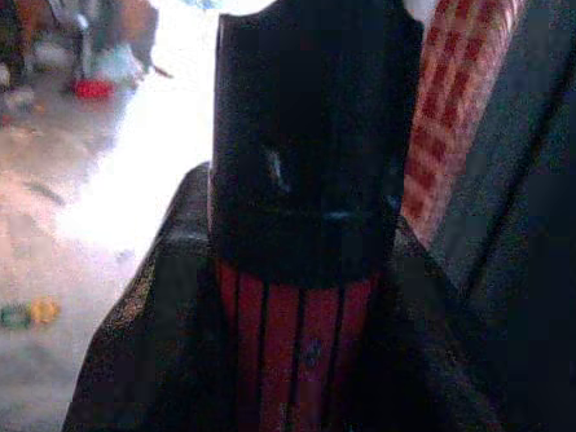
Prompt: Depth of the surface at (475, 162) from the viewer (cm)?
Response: That's 78.0 centimetres.

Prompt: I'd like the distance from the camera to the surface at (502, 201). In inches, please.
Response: Around 32.5 inches.

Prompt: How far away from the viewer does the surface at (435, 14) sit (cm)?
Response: Around 82.2 centimetres.

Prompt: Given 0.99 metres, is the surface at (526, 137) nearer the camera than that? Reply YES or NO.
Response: YES.

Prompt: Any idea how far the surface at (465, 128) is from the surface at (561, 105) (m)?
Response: roughly 0.132 metres

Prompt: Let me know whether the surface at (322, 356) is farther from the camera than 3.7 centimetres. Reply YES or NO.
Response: YES.

